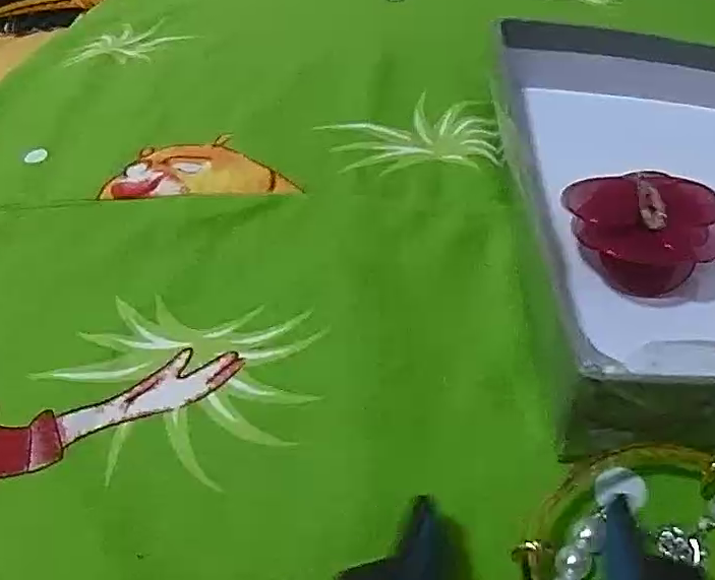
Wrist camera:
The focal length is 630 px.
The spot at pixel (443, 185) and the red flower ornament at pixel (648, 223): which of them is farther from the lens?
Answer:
the spot at pixel (443, 185)
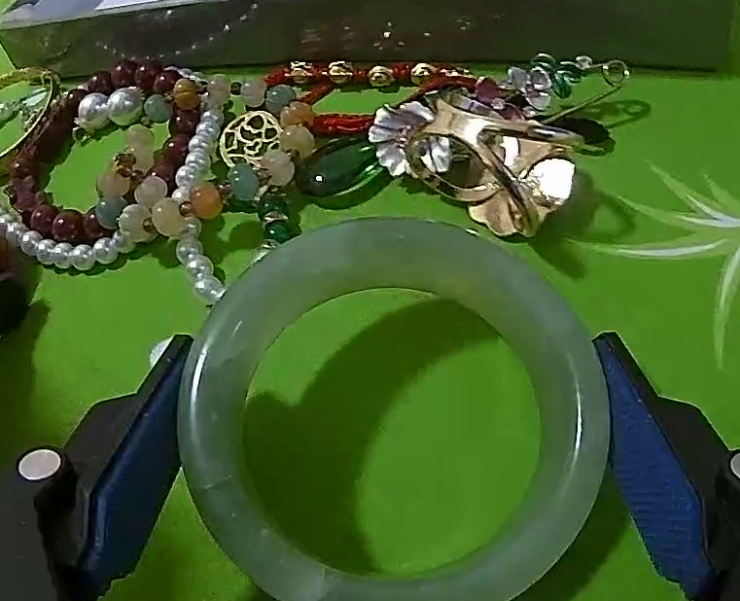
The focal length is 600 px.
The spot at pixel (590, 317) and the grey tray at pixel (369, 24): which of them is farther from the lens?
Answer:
the grey tray at pixel (369, 24)
